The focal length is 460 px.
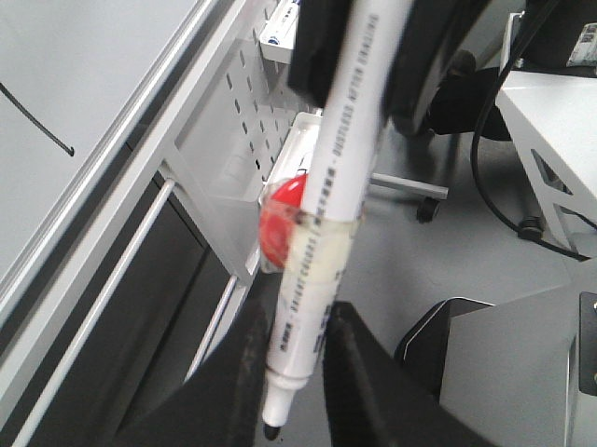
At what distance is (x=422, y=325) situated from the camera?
104.5 cm

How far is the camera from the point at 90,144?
0.348 metres

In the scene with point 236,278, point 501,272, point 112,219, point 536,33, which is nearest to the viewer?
point 112,219

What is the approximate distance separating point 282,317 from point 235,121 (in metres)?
0.497

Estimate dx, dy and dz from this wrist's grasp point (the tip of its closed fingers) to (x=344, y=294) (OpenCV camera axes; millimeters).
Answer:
(114, 193, 1036)

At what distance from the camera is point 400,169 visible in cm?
131.1

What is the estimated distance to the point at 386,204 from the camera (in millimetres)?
1261

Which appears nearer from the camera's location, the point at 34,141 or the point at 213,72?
the point at 34,141

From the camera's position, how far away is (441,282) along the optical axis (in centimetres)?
114.5

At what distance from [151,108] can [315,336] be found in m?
0.352

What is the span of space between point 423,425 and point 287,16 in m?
0.619

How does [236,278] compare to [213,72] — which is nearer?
[213,72]

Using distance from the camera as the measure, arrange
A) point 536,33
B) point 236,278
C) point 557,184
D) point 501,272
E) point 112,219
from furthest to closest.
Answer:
point 501,272
point 236,278
point 557,184
point 536,33
point 112,219

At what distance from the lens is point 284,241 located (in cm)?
9.9

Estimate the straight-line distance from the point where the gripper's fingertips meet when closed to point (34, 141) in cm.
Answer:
26.3

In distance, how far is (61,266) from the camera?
0.357 m

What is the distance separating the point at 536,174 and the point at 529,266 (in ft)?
2.504

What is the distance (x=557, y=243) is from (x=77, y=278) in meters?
0.486

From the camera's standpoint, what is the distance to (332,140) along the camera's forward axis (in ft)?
0.288

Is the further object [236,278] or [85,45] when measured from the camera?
[236,278]

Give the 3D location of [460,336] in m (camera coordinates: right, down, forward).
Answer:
(0.295, 0.242, 0.849)

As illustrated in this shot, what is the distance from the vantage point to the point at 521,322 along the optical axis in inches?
24.39

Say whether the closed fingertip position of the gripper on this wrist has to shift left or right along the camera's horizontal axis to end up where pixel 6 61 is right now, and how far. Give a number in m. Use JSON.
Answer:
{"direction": "left", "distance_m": 0.170}

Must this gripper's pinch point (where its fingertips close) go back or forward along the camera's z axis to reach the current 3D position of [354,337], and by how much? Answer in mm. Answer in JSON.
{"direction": "back", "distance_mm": 23}

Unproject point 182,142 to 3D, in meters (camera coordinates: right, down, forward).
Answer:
(-0.119, -0.064, 0.468)

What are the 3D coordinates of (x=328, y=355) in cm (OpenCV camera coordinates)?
(0.7, 3.6, 11.1)

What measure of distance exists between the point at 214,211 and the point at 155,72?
20.4 centimetres
